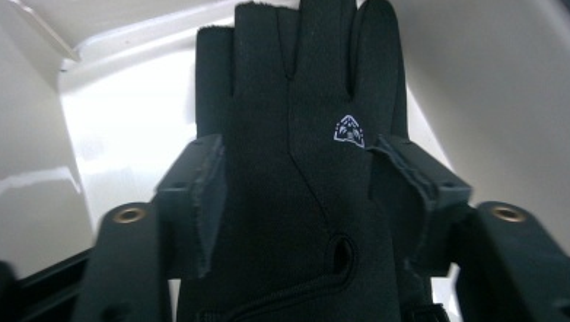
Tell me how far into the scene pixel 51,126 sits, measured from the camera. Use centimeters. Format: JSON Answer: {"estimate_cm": 14.5}
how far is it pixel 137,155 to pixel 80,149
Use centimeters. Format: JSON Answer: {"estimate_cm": 2.7}
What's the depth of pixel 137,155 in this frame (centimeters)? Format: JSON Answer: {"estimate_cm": 15.1}
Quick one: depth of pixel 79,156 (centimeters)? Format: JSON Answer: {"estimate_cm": 14.8}
